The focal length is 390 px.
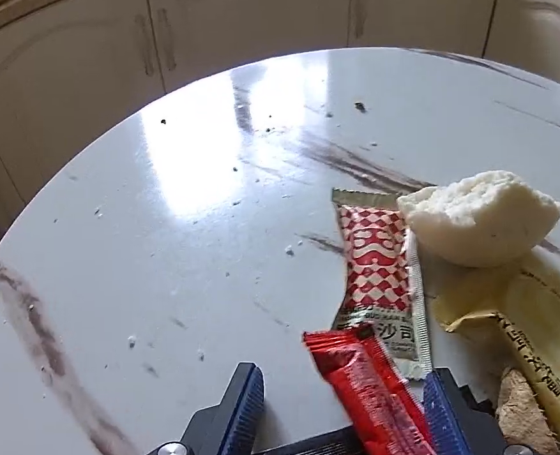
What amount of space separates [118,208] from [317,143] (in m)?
0.110

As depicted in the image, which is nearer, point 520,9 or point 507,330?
point 507,330

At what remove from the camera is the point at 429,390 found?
0.096 meters

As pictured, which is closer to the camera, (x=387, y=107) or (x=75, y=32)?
(x=387, y=107)

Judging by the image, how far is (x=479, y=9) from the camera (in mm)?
836

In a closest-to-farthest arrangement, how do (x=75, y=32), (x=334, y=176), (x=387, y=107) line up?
(x=334, y=176), (x=387, y=107), (x=75, y=32)

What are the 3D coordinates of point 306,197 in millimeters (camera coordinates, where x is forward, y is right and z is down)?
(185, 12, -14)

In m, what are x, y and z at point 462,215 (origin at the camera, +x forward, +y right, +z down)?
(0.124, 0.060, -0.005)

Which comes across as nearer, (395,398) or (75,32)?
(395,398)

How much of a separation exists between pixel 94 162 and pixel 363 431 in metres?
0.213

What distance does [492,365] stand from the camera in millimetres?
119

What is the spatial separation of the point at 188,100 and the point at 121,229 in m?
0.123

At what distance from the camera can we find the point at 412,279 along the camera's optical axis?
144mm

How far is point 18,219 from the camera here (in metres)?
0.199

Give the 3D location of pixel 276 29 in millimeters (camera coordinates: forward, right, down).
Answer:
(771, -20, -413)

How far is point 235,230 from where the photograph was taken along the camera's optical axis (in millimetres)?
175

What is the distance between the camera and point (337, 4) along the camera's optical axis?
2.508ft

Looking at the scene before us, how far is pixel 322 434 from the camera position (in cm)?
11.0

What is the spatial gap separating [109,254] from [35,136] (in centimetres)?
75.2

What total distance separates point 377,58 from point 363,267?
222 mm

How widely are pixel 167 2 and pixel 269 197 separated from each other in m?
0.673

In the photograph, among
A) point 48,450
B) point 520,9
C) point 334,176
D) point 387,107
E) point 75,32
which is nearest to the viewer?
point 48,450

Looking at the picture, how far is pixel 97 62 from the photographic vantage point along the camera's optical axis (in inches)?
27.29
